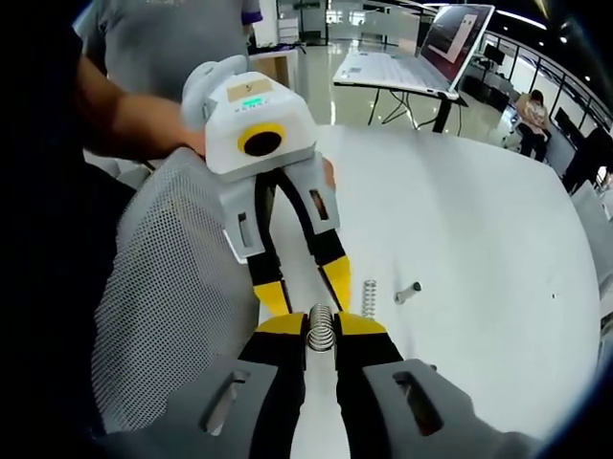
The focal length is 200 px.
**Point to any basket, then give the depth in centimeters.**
No basket in view, so I can't say.

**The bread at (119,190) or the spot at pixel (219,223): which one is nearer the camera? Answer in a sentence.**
I can't tell, because I don't see any bread.

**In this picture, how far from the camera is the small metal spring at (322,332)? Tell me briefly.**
Approximately 10.2 centimetres.

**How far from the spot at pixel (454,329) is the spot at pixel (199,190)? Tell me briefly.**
Just about 36.7 centimetres.

